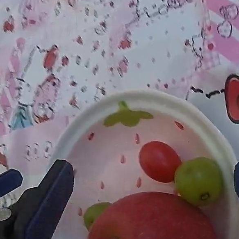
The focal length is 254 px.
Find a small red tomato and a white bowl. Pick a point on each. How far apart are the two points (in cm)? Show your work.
Small red tomato: at (159, 160), depth ≈ 18.0 cm
White bowl: at (220, 148), depth ≈ 15.7 cm
Gap across the image ≈ 4.1 cm
Depth gap = 18.0 − 15.7 = 2.3 cm
Total distance = √(gap across the image² + depth gap²) = √(4.1² + 2.3²) = 4.7 cm
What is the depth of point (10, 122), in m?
0.311
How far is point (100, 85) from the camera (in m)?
0.248
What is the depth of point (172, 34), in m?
0.219
